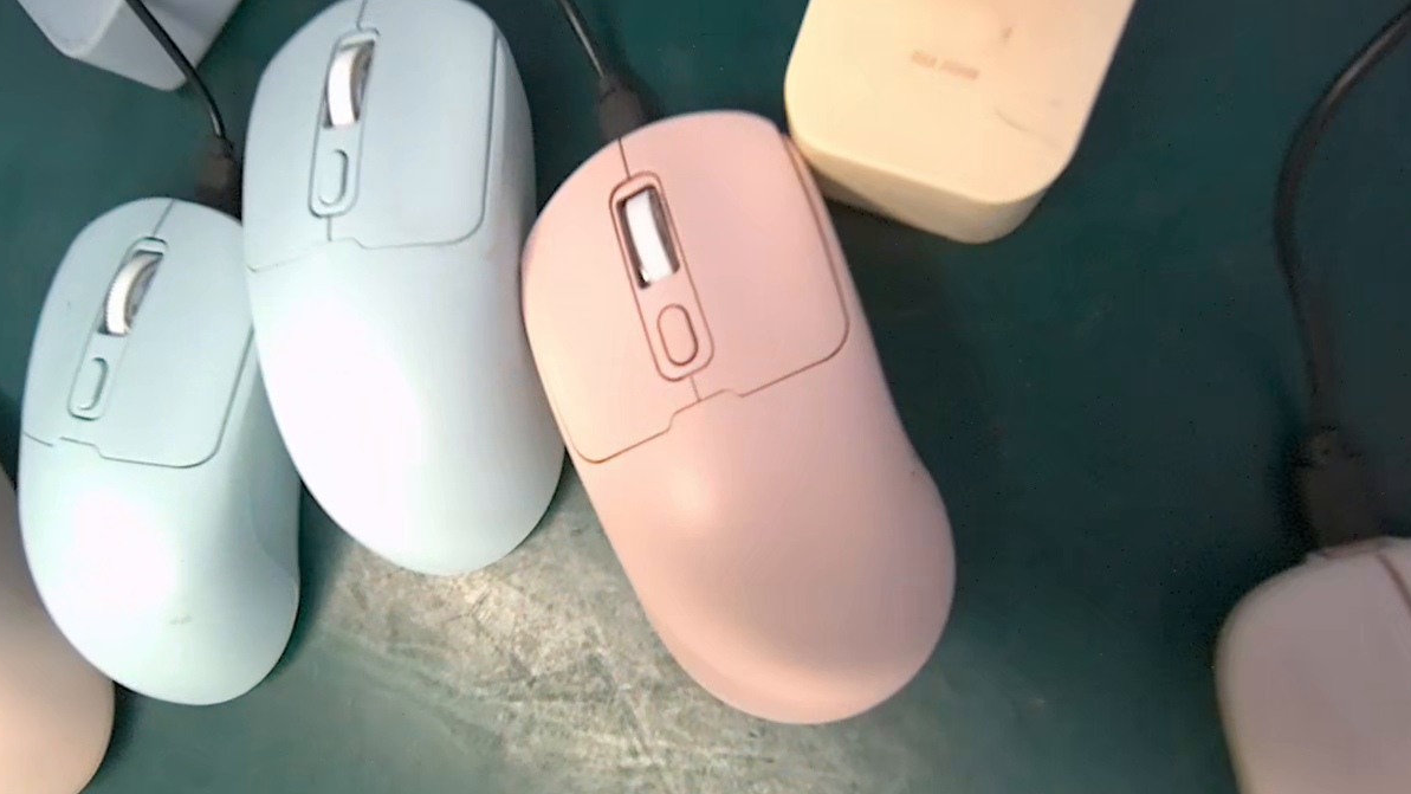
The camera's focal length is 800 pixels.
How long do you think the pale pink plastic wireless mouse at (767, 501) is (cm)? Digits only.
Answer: 10.7
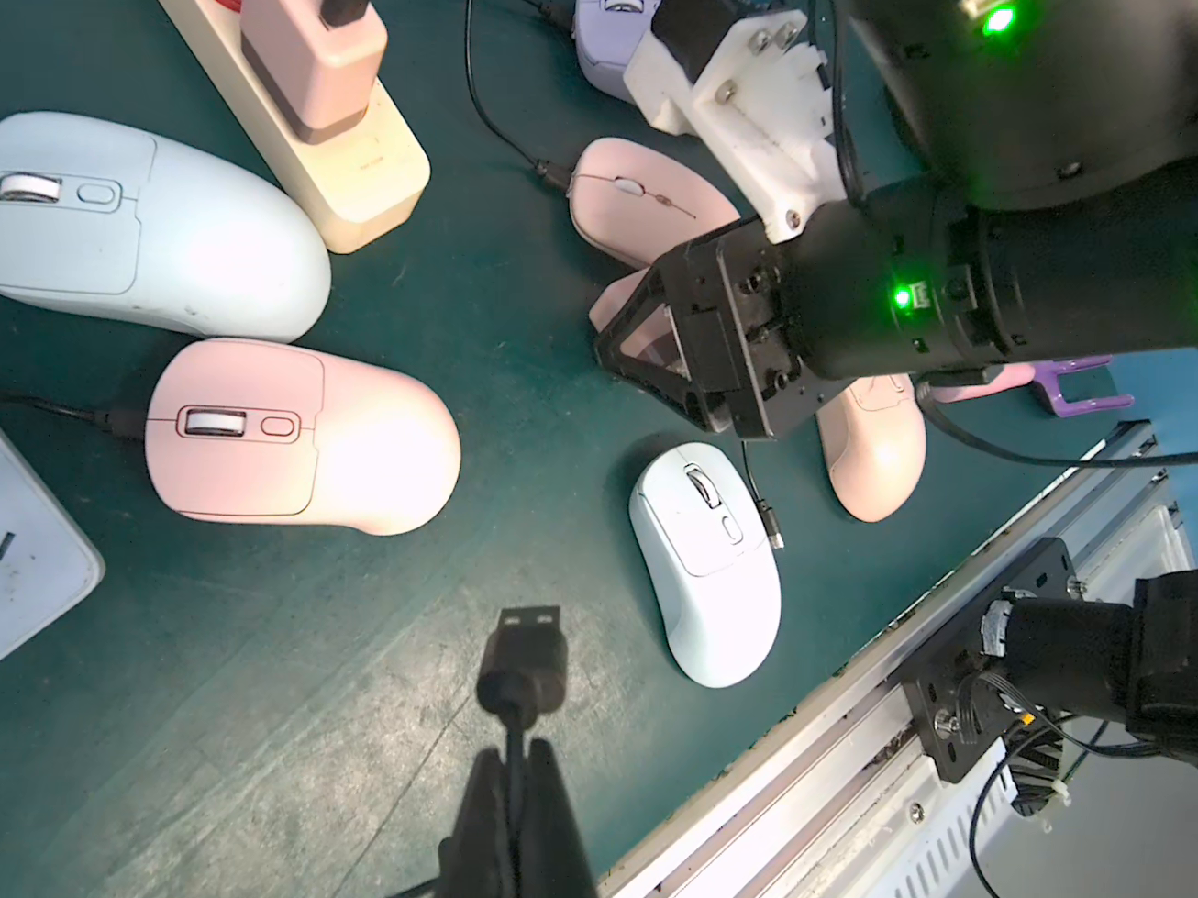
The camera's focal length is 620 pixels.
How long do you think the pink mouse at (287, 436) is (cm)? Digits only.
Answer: 10.1
